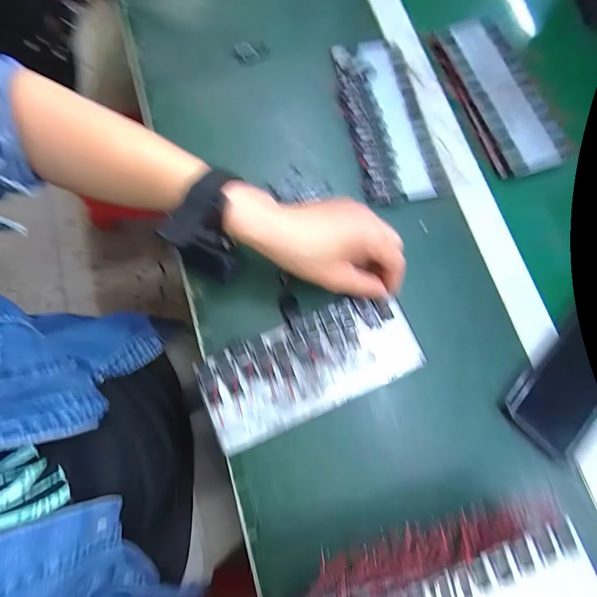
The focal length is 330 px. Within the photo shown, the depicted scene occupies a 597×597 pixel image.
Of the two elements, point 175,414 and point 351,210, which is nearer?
point 351,210

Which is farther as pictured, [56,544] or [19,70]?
[19,70]

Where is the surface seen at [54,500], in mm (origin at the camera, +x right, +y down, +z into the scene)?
(-147, 122, 201)

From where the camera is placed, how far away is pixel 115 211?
3.195ft

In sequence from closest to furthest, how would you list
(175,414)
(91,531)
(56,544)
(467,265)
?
1. (56,544)
2. (91,531)
3. (467,265)
4. (175,414)

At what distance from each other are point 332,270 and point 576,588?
0.918 feet

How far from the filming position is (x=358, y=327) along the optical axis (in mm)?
317

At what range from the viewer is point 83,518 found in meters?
0.217

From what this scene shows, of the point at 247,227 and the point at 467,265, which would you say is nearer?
the point at 247,227

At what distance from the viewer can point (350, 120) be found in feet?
1.218

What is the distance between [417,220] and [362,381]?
0.180 m

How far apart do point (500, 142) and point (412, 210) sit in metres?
0.135

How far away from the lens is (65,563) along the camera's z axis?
0.644ft

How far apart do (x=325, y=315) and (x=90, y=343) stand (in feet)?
0.898

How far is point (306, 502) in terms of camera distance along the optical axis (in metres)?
0.285

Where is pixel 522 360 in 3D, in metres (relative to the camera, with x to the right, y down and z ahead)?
(0.216, 0.060, 0.323)

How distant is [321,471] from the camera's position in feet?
0.978

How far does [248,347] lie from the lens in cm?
30.5

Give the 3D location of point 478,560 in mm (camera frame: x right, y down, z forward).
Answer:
(126, 183, 233)

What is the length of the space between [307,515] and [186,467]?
7.09 inches

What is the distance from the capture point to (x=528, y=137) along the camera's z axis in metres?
0.373

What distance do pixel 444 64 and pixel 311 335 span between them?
0.364 metres

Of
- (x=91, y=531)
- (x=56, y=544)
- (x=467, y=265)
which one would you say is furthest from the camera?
(x=467, y=265)
